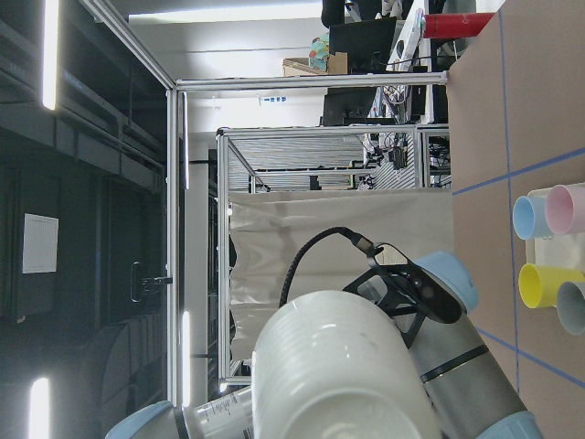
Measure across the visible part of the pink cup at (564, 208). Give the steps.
True size ≈ 7.1 cm
Endpoints: (564, 186), (564, 233)
Apparent size = 233 − 186 = 47 px
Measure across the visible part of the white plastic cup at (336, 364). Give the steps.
True size ≈ 8.1 cm
Endpoints: (252, 364), (412, 364)
Apparent size = 412 − 252 = 160 px
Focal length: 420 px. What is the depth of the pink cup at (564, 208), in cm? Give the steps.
Distance = focal length × true size / apparent size = 420 × 7.1 / 47 = 63.4 cm
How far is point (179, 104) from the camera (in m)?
1.409
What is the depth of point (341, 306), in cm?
23.1
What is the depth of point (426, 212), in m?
1.923
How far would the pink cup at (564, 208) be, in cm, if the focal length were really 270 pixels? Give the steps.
Distance = focal length × true size / apparent size = 270 × 7.1 / 47 = 40.8 cm
